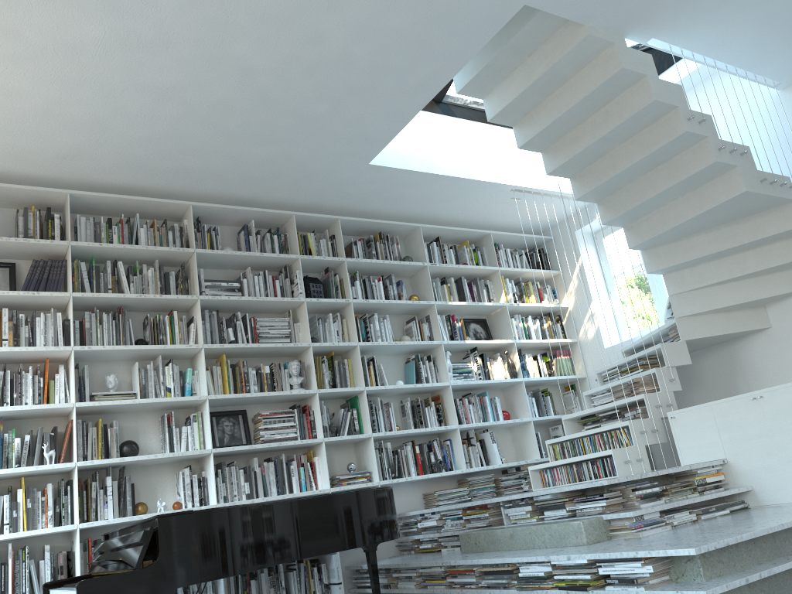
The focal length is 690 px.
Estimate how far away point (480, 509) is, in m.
4.731
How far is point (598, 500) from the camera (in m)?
3.923
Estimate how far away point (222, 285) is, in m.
5.278
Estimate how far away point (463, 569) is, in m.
4.062
